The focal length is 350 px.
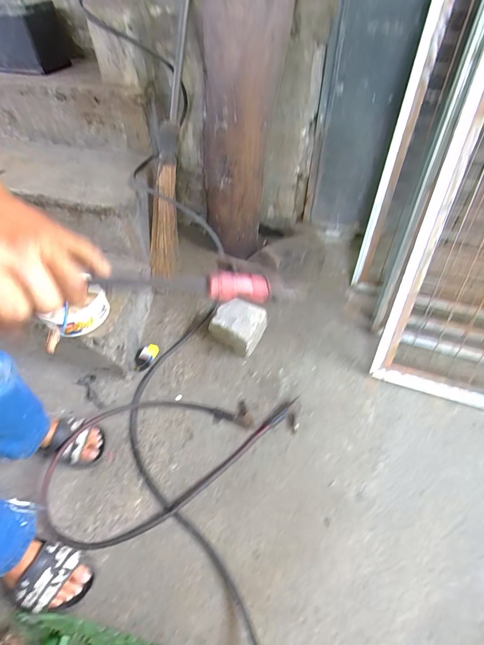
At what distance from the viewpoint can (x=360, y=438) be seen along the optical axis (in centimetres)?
89.8

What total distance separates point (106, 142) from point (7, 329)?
0.701 m

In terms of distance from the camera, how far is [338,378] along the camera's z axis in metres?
1.010

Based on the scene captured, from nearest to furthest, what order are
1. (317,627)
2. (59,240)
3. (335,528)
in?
(59,240) < (317,627) < (335,528)

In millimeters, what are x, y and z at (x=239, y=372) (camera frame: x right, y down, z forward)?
(-7, 151, 1045)

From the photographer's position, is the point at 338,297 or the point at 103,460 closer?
the point at 103,460

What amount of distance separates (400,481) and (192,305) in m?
0.815

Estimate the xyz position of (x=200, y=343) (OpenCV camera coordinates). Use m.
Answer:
(-0.133, 0.067, 1.115)

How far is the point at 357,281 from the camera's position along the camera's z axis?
1.242 metres

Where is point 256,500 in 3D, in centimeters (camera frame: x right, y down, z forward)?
(3.6, 42.8, 82.8)

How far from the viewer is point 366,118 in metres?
1.098

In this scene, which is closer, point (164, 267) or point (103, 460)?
point (103, 460)

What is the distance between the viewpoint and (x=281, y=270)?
48.83 inches

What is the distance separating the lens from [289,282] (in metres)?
1.247

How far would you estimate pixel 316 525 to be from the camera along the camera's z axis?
30.54 inches

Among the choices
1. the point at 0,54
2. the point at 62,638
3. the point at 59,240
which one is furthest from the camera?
the point at 0,54

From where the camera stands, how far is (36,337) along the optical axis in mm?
1061

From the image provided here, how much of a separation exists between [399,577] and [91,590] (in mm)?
634

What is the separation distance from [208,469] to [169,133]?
990 mm

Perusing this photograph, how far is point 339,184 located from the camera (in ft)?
4.056

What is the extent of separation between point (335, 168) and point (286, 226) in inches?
11.13

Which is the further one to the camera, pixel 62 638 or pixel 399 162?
pixel 399 162

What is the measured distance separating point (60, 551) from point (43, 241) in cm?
75.7
